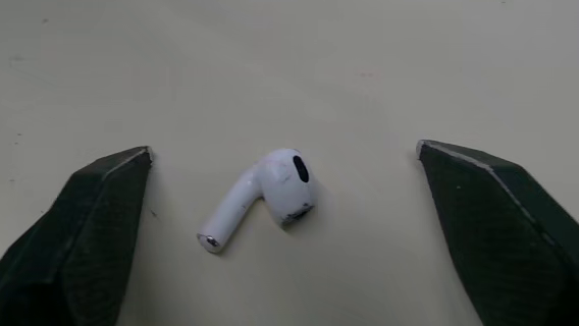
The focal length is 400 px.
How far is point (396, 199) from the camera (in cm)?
10.3
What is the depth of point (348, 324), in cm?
8.6
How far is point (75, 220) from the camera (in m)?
0.064
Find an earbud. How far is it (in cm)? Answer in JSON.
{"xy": [278, 179], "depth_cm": 9.9}
